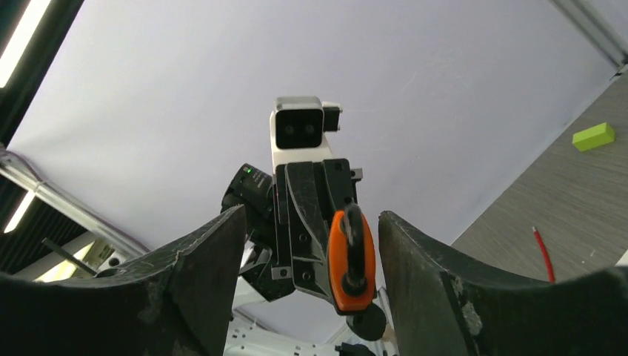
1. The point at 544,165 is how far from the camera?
62.5 cm
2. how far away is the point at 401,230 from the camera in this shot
11.2 cm
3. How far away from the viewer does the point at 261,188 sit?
34.1 cm
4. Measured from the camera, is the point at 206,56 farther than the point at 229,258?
yes
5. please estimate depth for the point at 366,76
69.1 cm
